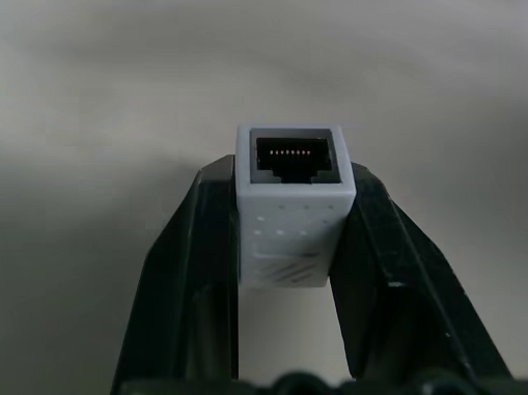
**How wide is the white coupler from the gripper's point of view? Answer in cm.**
2.0

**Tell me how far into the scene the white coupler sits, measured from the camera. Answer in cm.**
6.9

